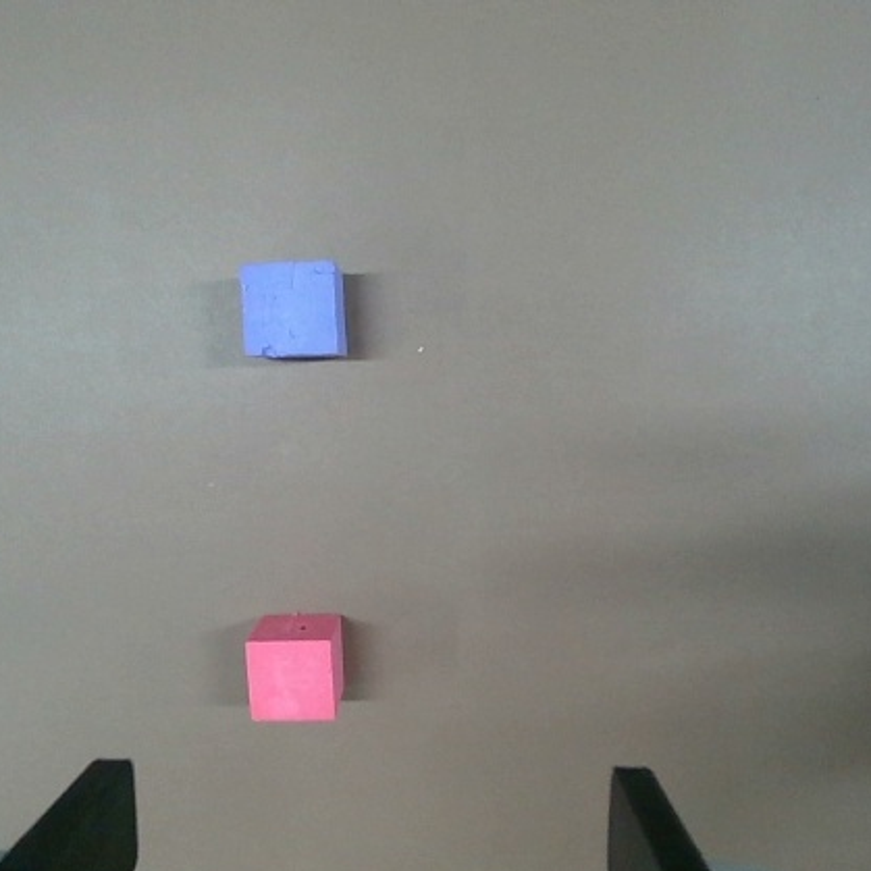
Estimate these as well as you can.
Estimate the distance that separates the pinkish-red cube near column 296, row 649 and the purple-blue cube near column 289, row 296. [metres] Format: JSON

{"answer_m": 0.238}

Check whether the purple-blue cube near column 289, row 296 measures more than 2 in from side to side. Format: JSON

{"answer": true}

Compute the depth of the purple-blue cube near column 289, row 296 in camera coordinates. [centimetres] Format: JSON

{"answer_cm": 52.0}

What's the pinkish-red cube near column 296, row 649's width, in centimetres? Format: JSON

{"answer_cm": 6.5}

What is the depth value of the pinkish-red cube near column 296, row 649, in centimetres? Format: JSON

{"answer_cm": 55.8}

